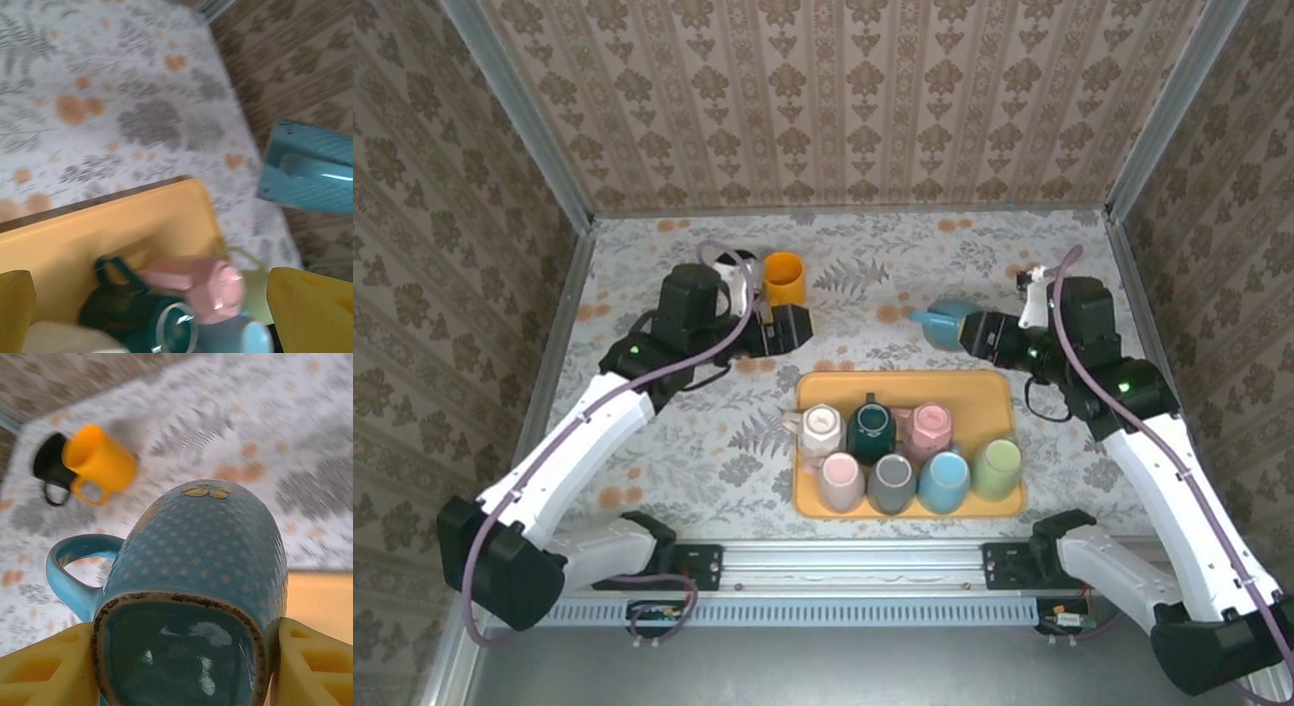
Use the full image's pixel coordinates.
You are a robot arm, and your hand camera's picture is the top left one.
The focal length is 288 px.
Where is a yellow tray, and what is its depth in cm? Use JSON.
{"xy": [91, 235], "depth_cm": 35.1}
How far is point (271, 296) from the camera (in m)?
0.091
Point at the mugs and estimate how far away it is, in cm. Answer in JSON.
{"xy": [194, 283], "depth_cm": 31.2}
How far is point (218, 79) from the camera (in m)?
0.690
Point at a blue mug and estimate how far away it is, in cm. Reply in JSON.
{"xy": [319, 169], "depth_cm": 21.4}
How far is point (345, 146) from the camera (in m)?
0.232
